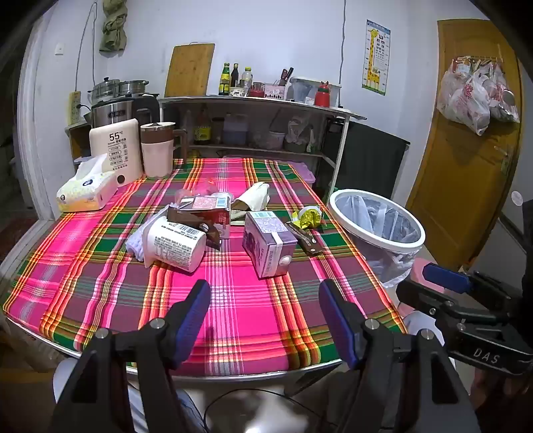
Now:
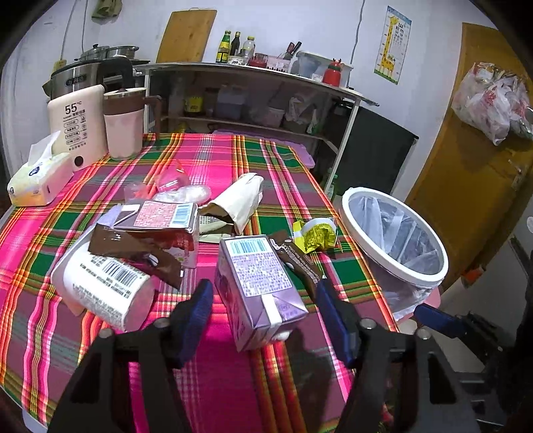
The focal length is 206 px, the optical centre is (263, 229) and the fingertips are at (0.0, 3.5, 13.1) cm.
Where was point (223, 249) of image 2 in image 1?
[248, 215]
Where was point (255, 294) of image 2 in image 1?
[267, 232]
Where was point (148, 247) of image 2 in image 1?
[202, 220]
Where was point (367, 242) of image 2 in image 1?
[351, 224]
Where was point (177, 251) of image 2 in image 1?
[218, 226]
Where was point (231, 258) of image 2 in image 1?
[253, 218]
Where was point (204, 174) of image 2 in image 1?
[225, 187]
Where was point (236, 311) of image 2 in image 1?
[257, 248]
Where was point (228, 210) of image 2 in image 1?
[248, 204]
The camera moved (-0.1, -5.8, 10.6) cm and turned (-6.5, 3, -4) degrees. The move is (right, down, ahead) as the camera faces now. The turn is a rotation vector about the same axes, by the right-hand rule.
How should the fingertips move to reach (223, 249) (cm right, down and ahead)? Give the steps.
Same point in image 1: (248, 215)
Lens distortion: small
Corrected for the turn = (248, 215) rotated by (6.5, -3, 4) degrees = (239, 190)
Shift in y = 190 - 249 = -59 px
Pixels from centre = 190 - 229 = -39 px
Depth = (focal length · move down - pixels from centre · move ahead) / shift = (206 · (-5.8) - (-39) · 10.6) / (-59) = (-1194.8 - (-413.4)) / (-59) = -781.4 / (-59) = 13.2 cm
Right of the camera = (x - centre x) · depth / focal length = (223 - 263) · 13.2 / 206 = -2.6 cm
Down from the camera = (y - centre y) · depth / focal length = (249 - 229) · 13.2 / 206 = 1.3 cm
From the fingertips = (right, down, depth) - fingertips = (-2.6, 1.3, 13.2) - (0.0, 3.5, 13.1) = (-2.6, -2.2, 0.1) cm
Between the fingers? no
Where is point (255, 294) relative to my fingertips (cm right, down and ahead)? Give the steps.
Same point in image 1: (267, 232)
Lens distortion: small
Corrected for the turn = (267, 232) rotated by (6.5, -3, 4) degrees = (257, 208)
Shift in y = 208 - 294 = -86 px
Pixels from centre = 208 - 229 = -21 px
Depth = (focal length · move down - pixels from centre · move ahead) / shift = (206 · (-5.8) - (-21) · 10.6) / (-86) = (-1194.8 - (-222.6)) / (-86) = -972.2 / (-86) = 11.3 cm
Right of the camera ≈ -0.5 cm
Down from the camera ≈ 3.7 cm
From the fingertips = (right, down, depth) - fingertips = (-0.5, 3.7, 11.3) - (0.0, 3.5, 13.1) = (-0.5, 0.2, -1.8) cm
Between the fingers? yes
